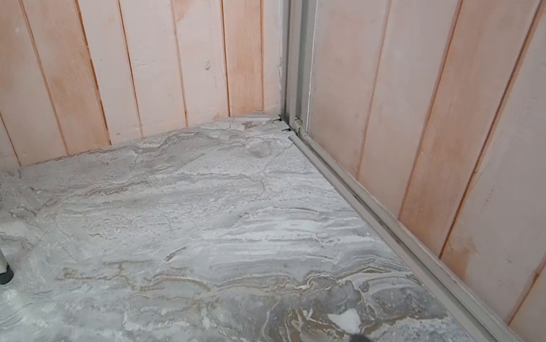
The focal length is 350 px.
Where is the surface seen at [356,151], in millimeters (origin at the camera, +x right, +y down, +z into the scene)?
(94, -23, 483)

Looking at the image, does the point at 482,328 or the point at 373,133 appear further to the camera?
the point at 373,133

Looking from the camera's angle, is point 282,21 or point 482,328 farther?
point 282,21

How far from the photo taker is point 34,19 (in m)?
0.368

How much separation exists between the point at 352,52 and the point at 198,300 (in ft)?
1.038

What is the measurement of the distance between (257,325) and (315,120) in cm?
33.3

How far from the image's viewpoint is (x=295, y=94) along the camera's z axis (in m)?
0.538

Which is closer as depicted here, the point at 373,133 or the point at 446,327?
the point at 446,327

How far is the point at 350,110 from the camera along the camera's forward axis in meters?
0.476

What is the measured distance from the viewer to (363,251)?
0.343m

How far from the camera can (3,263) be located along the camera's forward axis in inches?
10.77

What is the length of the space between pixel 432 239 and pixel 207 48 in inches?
13.17

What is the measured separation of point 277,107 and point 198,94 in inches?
5.07

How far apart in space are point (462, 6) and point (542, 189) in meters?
0.138

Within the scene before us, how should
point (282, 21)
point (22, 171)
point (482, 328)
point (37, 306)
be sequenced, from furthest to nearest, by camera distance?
point (282, 21), point (22, 171), point (482, 328), point (37, 306)

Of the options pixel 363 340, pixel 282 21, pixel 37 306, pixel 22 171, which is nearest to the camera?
pixel 363 340

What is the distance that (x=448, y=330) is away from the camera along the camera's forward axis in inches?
11.59

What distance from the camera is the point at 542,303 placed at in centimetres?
32.7

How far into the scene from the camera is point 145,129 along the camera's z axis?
0.494 metres

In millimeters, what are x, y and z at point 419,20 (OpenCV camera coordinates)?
(123, -127, 361)

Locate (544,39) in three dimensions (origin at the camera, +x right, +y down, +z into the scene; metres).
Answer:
(0.166, -0.080, 0.285)

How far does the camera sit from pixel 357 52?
0.442 m

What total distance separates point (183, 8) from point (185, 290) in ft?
1.096
